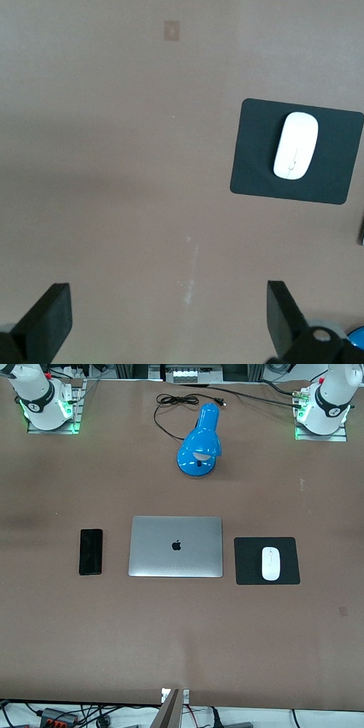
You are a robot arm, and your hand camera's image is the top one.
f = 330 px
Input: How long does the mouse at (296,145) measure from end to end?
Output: About 0.111 m
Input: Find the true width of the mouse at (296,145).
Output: About 0.060 m
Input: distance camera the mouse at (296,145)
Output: About 0.542 m
